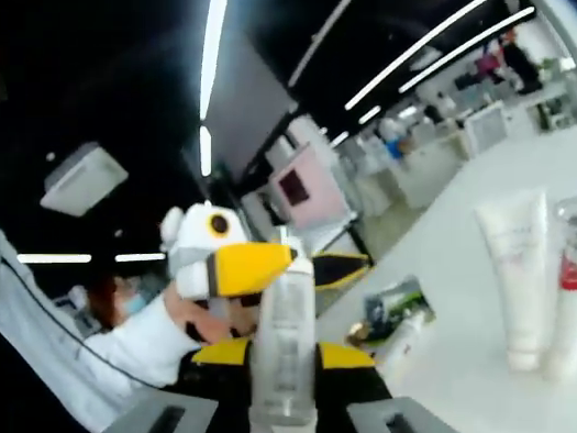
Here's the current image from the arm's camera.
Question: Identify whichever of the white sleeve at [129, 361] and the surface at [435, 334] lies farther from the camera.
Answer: The surface at [435, 334] is the farther one.

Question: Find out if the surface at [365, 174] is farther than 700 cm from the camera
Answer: Nope.

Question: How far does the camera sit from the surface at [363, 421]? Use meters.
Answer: Depth: 0.044 m.

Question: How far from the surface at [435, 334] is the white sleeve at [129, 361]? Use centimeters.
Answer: Around 41.9 cm, point to point.

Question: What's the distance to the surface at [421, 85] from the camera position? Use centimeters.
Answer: 311.5 cm, roughly.

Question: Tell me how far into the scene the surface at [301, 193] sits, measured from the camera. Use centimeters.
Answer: 77.6 cm or so.

